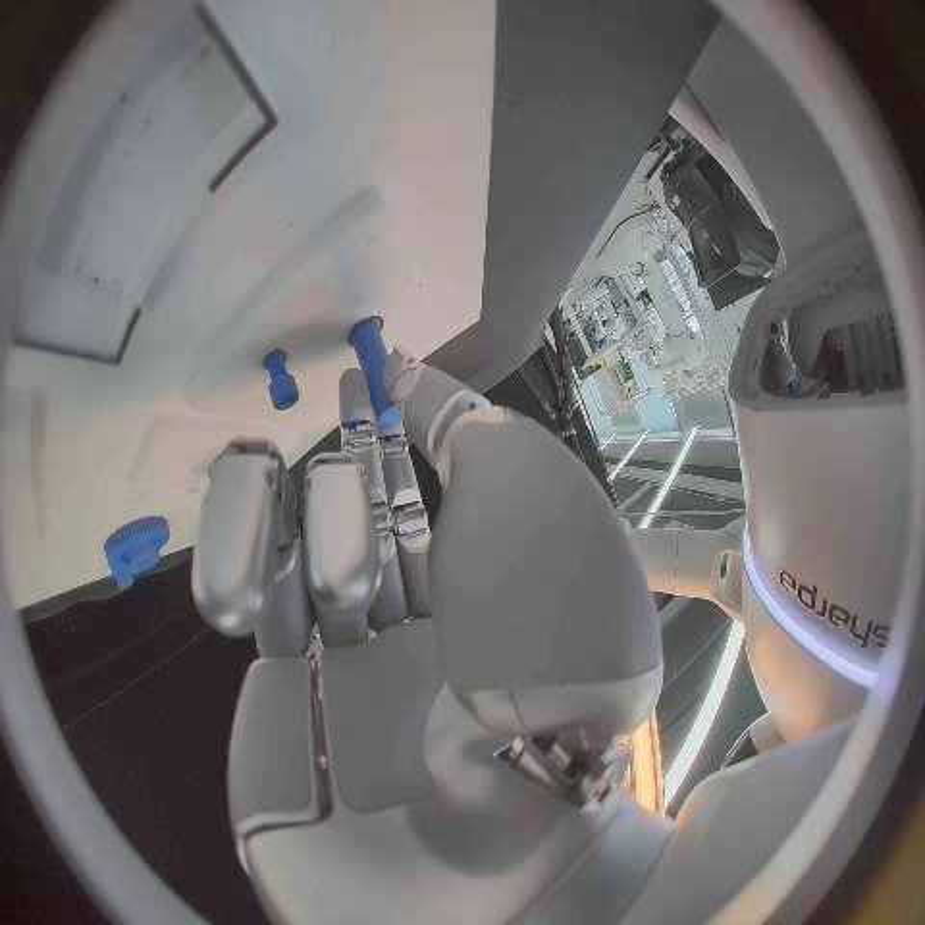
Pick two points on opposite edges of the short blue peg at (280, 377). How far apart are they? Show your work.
Real size ~ 2.5 cm
Edge pixels: (275, 349), (287, 410)
Size in pixels = sqrt((287 - 275)**2 + (410 - 349)**2) = 62 px
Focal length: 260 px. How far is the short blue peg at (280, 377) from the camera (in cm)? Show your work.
Distance from the camera = focal length * real size / size in pixels = 260 * 2.5 / 62 = 10.5 cm
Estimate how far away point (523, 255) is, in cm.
17.6
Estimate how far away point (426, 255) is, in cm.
12.0
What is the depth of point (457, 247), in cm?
12.9
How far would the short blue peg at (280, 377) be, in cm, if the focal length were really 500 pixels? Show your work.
Distance from the camera = focal length * real size / size in pixels = 500 * 2.5 / 62 = 20.2 cm
